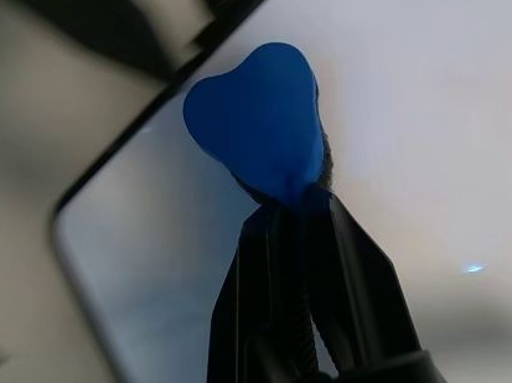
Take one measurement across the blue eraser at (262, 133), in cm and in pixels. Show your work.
Real span ~ 3.1 cm
Opposite edges: (217, 159), (317, 102)
Span in pixels = sqrt((317 - 217)**2 + (159 - 102)**2) = 115 px
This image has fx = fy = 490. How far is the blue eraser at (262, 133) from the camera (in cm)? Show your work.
Distance from the camera = focal length * real span / span in pixels = 490 * 3.1 / 115 = 13.2 cm
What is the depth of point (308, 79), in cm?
13.1
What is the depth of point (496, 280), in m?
0.161
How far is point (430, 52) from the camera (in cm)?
16.9
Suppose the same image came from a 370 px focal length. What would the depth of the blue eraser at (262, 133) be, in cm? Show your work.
Distance from the camera = focal length * real span / span in pixels = 370 * 3.1 / 115 = 10.0 cm
